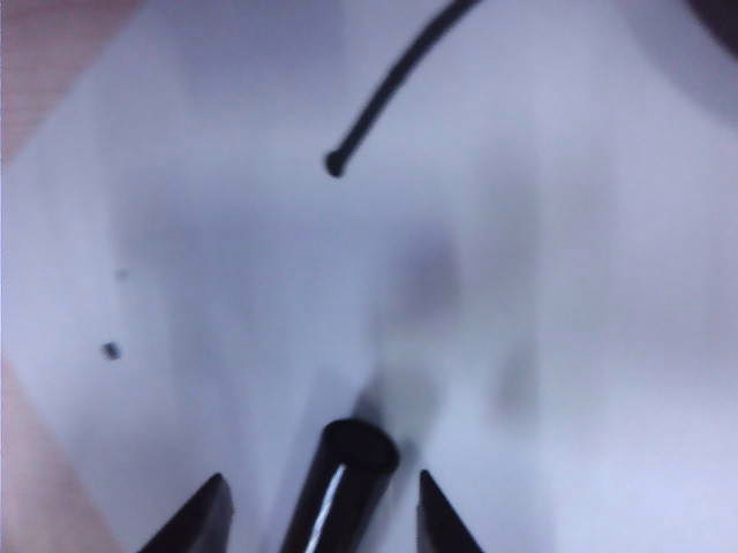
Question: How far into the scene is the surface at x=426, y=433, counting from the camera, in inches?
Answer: 5

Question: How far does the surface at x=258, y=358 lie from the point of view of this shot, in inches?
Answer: 5

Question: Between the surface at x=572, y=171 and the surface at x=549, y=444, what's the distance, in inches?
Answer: 2

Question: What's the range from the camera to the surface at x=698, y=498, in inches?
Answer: 4

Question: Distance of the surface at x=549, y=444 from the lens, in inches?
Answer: 4

